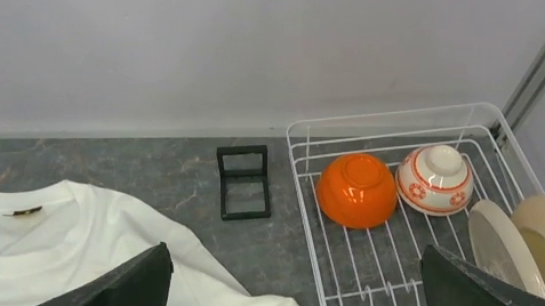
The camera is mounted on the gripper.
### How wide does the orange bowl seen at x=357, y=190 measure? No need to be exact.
approximately 109 millimeters

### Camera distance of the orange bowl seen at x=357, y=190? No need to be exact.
approximately 589 millimeters

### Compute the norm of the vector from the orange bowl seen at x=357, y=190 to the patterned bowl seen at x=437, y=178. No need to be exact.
approximately 115 millimeters

